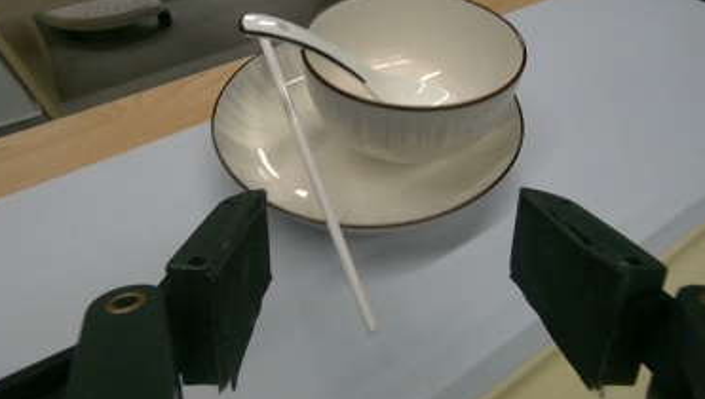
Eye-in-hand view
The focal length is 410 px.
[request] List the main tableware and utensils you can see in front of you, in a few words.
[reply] bowl, plate, spoon, thin white stick
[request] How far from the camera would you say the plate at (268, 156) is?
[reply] Around 0.246 m
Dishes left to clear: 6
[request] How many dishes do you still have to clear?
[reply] 6 dishes
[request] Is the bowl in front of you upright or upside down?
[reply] upright
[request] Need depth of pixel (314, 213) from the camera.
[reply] Around 0.207 m
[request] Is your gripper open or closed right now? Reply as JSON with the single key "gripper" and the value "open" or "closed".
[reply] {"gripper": "open"}
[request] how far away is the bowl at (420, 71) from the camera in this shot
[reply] Around 0.250 m
